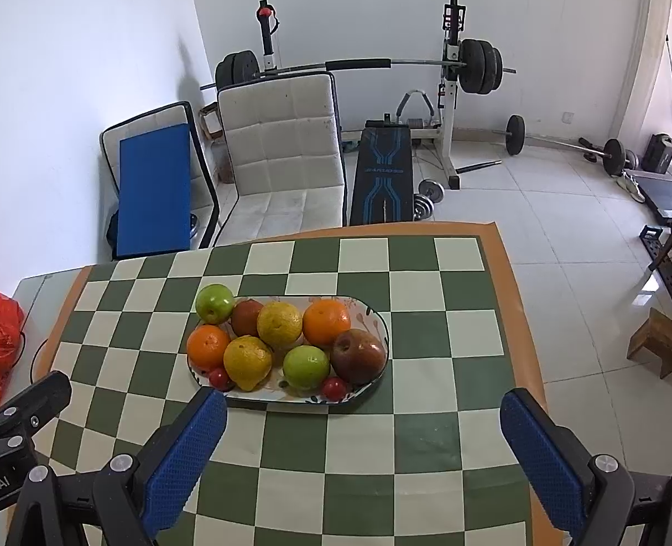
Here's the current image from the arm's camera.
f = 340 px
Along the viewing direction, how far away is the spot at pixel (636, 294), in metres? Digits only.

1.228

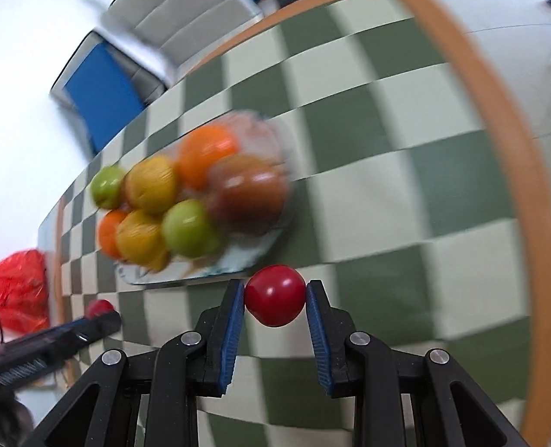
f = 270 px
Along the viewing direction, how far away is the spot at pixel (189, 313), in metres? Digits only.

0.271

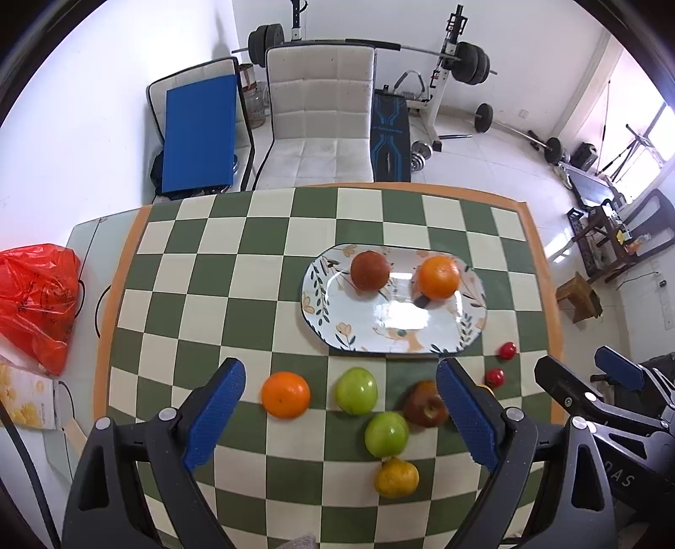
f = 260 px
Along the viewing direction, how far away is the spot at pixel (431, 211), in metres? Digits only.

0.448

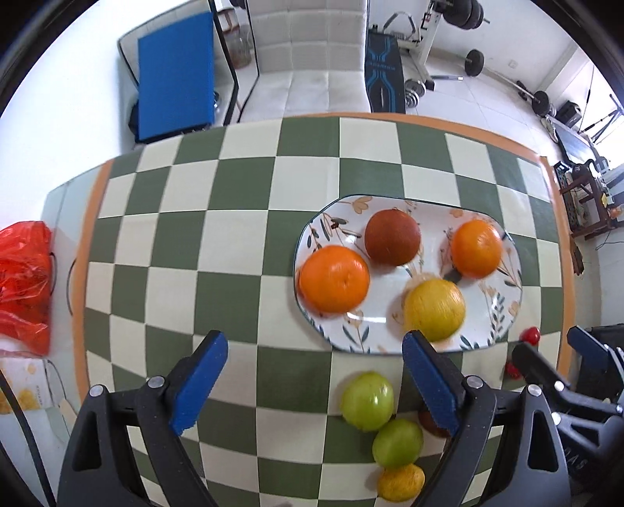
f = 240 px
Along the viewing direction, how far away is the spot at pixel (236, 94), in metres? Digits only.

0.686

